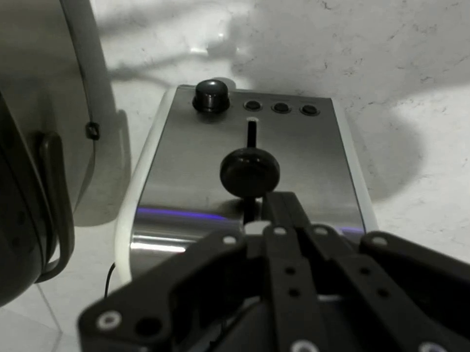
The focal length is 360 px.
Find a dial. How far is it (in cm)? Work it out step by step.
Pixel: (211, 95)
Edges: (194, 96), (228, 96)
Span in the image = 228 - 194 = 34 px
True span ≈ 2.7 cm
Depth = focal length · true span / span in the image = 360 · 2.7 / 34 = 28.6 cm
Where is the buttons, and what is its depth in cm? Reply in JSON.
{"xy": [281, 107], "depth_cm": 28.3}
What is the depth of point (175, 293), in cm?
9.5
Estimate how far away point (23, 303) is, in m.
0.696
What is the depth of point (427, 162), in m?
0.366
